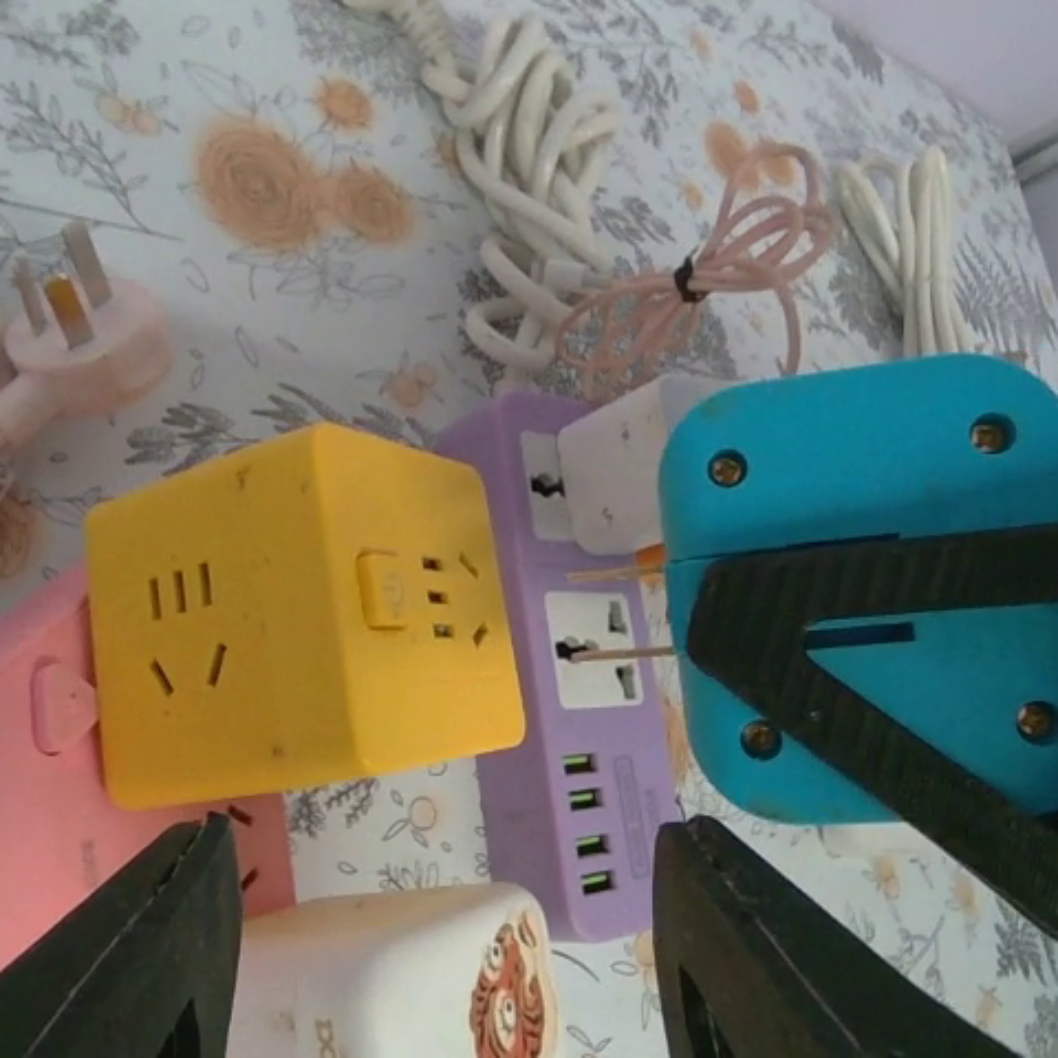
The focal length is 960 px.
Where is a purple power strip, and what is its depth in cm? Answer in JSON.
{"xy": [583, 783], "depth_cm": 26.2}
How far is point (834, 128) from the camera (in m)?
0.55
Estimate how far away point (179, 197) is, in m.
0.28
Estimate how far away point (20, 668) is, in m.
0.17
